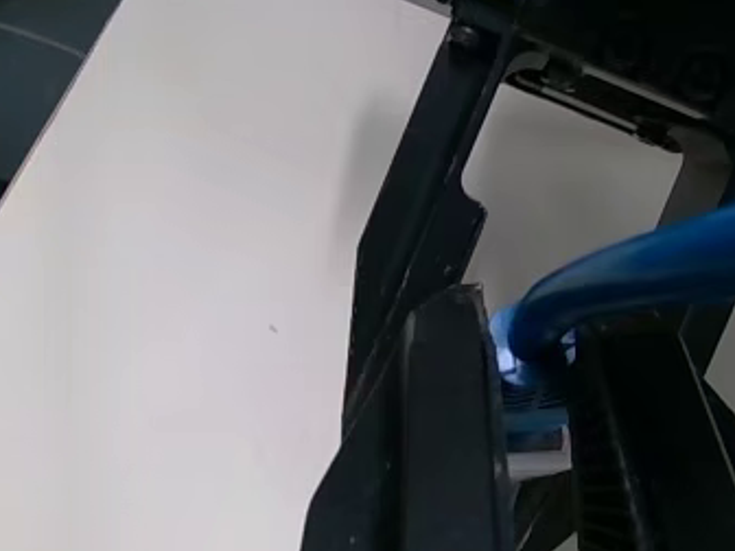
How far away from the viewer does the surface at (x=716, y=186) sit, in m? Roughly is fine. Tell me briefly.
Approximately 0.11 m.
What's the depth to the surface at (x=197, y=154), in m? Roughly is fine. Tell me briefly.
Around 0.18 m.
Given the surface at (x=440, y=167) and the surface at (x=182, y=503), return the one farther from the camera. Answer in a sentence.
The surface at (x=182, y=503) is farther.
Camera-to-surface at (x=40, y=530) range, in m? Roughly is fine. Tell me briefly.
Maybe 0.14 m.
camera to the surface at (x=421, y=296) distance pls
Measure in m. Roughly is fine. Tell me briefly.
Roughly 0.11 m.
